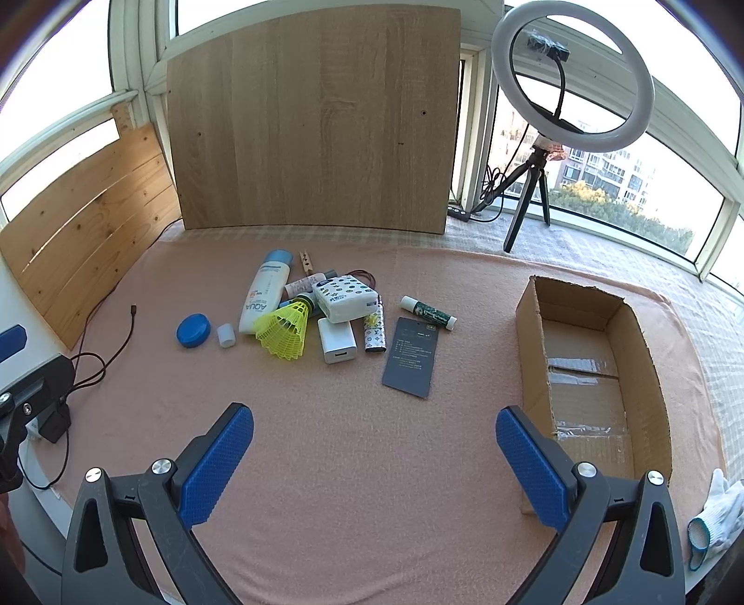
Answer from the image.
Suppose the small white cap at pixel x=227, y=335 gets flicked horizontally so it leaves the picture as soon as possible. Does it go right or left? Left.
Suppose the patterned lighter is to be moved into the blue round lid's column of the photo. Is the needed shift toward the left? Yes.
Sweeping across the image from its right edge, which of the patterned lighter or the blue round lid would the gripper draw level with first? The patterned lighter.
